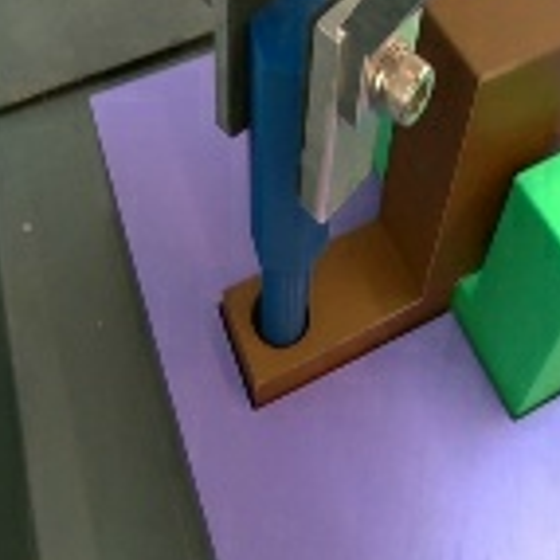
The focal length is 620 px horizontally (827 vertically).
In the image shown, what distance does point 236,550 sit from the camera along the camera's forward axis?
0.176 metres

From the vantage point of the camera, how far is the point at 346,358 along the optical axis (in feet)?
0.669

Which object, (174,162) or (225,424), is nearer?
(225,424)

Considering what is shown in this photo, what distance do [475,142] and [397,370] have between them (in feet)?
0.213

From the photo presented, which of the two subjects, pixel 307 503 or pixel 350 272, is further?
pixel 350 272

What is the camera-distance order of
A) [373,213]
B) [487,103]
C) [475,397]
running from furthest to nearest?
[373,213], [475,397], [487,103]

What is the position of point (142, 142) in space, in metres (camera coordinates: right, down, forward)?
(-0.056, -0.042, 0.249)

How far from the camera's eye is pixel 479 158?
0.169 meters

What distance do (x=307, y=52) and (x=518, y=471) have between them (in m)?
0.121

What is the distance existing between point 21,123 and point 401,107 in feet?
0.906

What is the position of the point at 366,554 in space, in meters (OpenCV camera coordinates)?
(0.024, 0.058, 0.177)

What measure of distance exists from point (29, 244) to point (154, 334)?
0.118 metres

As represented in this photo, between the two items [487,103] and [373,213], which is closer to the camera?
[487,103]

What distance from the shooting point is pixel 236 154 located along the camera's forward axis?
0.813 ft

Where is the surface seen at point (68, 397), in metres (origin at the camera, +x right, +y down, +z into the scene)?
(-0.090, 0.037, 0.256)

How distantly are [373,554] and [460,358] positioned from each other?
0.060 meters

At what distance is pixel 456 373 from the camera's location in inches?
8.05

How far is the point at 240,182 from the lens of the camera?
24.1cm

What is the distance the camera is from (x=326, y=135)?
0.121 m

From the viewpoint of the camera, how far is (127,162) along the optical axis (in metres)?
0.244

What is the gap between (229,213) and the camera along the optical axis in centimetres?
23.4

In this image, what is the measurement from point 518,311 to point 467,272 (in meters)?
0.027

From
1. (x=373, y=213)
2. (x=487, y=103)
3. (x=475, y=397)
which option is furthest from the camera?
(x=373, y=213)
